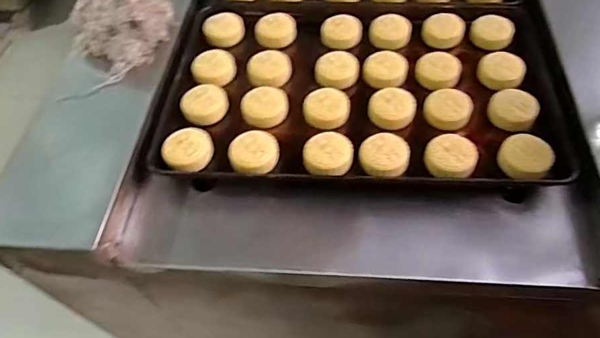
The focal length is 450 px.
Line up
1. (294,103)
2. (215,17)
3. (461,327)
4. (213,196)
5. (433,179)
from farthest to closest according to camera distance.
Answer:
(461,327) → (215,17) → (294,103) → (213,196) → (433,179)

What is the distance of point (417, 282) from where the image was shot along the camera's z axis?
574 millimetres

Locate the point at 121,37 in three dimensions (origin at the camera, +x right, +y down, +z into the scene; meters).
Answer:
(-0.293, -0.218, 0.759)

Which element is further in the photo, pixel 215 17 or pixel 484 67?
pixel 215 17

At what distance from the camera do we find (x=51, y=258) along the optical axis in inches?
24.05

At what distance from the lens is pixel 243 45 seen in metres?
0.840

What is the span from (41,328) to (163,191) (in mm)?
1259

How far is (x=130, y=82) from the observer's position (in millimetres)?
750

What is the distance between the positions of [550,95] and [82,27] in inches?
30.41

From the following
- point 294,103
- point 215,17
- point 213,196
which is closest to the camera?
point 213,196

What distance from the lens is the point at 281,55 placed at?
76.3cm

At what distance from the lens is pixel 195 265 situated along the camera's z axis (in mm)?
597

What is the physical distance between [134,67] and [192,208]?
0.272 meters

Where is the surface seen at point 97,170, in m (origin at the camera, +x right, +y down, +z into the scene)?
(-0.311, 0.003, 0.707)

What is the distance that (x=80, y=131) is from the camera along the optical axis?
71.9 cm

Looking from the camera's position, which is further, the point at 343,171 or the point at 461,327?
the point at 461,327

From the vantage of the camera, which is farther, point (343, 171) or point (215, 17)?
point (215, 17)

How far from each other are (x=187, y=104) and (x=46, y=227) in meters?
0.268

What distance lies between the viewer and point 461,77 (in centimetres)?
73.0

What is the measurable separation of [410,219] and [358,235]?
7.7 cm

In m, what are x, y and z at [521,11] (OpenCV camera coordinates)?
(0.397, -0.282, 0.785)

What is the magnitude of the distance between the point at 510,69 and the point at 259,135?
1.340ft

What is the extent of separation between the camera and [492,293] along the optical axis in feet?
1.850
